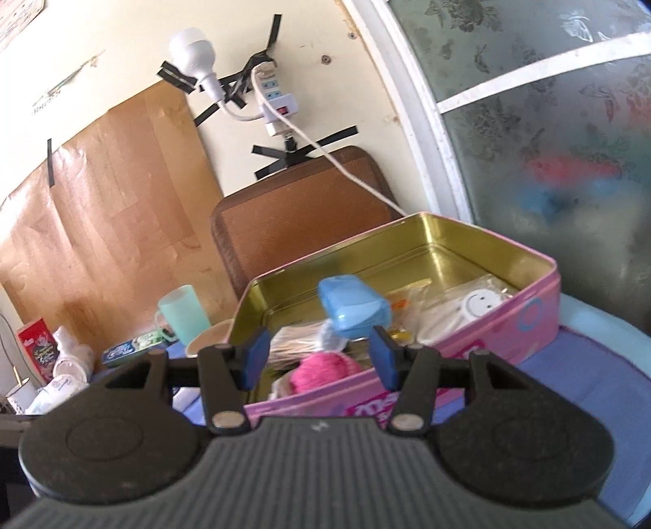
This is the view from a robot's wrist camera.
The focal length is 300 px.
Q1. Estimate the camera's range to point [297, 22]. [cm] Just the number.
A1. 52.6

Q2. Compute the norm of the vector from point [457, 297] to point [171, 377]. [cm] Just the number.
A2. 29.0

Q3. Is it more than 4.5 cm from the camera to point [171, 377]?
A3. yes

Q4. is point [311, 167] further away than 26 cm from cam
A4. yes

Q5. How much distance lies between point [525, 353] and point [297, 22], point to point? [cm] Just the number.
A5. 72.8

Q6. Who's farther from the camera here, point [457, 297] or point [347, 145]?
A6. point [347, 145]

Q7. What's the camera depth reading for point [525, 353]? [cm] Just the number.
A7. 19.3

Q8. What's the distance to point [487, 55] from the camera position? [cm] Just the number.
A8. 31.9

